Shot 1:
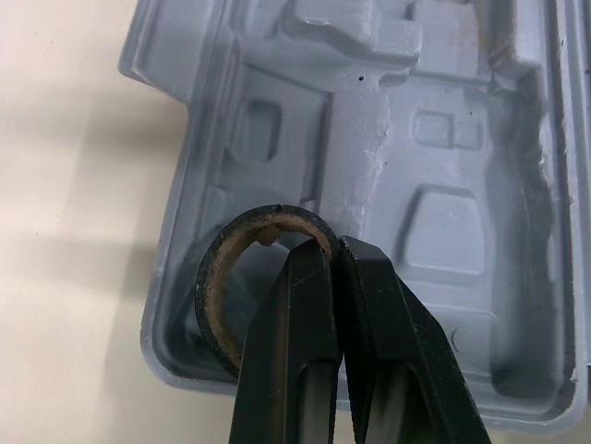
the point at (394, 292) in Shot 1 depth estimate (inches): 3
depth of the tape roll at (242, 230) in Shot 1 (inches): 4
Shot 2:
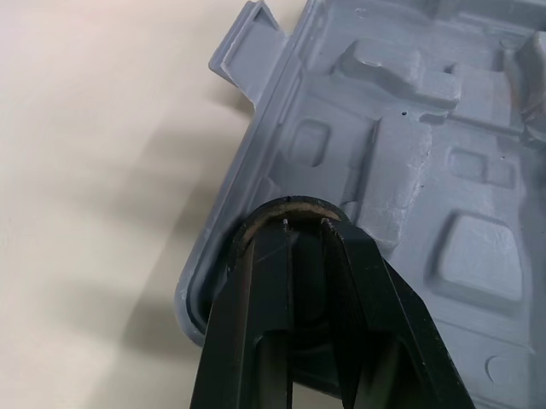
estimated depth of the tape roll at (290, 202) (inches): 4
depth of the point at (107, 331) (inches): 4
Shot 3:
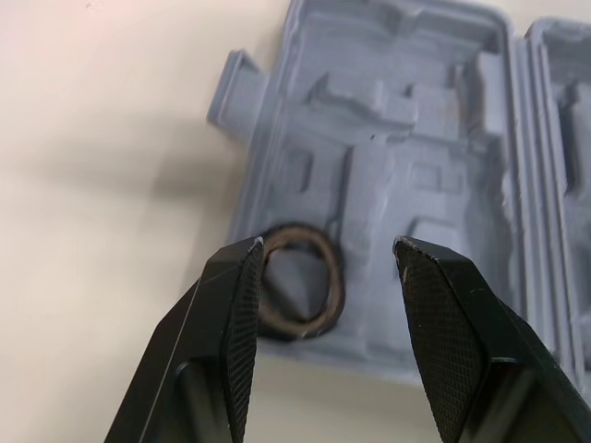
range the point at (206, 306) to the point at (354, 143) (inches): 5
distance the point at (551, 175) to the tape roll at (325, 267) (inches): 4
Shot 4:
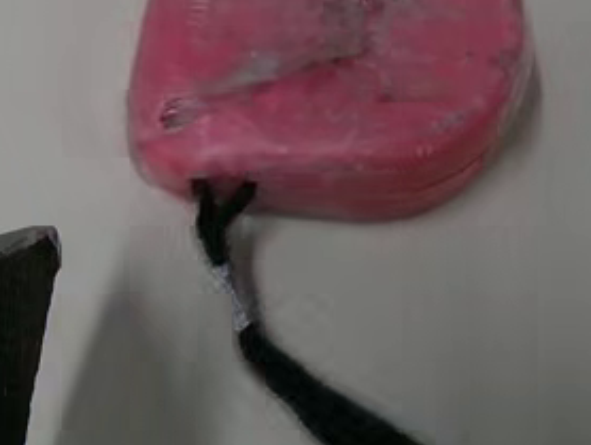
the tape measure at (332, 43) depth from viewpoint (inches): 5
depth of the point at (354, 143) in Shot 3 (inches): 7
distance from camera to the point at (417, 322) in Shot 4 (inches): 5
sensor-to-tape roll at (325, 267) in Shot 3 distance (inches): 6
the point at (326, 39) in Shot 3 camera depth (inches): 8
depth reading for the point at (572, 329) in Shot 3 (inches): 5
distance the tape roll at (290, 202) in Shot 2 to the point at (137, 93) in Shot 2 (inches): 4
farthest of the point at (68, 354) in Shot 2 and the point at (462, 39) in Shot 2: point at (462, 39) in Shot 2
